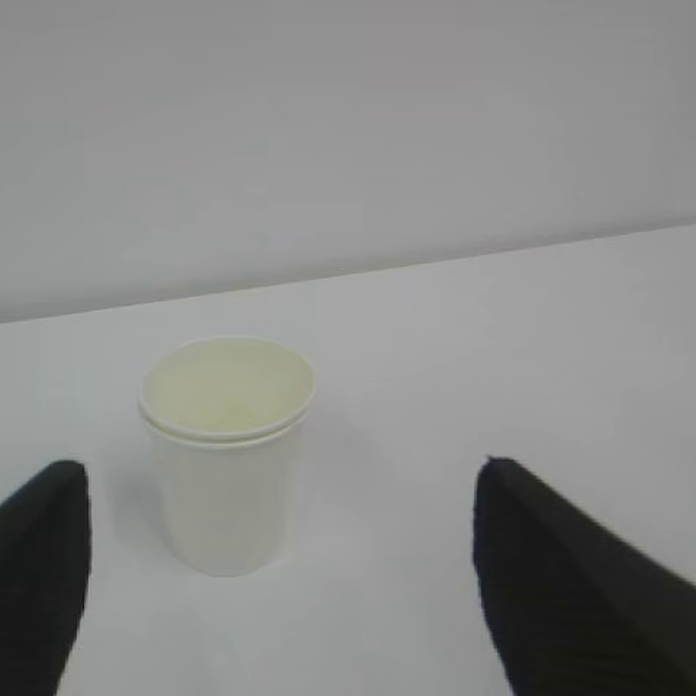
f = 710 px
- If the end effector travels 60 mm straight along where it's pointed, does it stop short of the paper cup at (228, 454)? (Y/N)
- Y
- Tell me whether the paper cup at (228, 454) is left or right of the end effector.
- left
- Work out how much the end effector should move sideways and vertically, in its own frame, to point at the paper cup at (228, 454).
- 19 mm to the left and 69 mm down
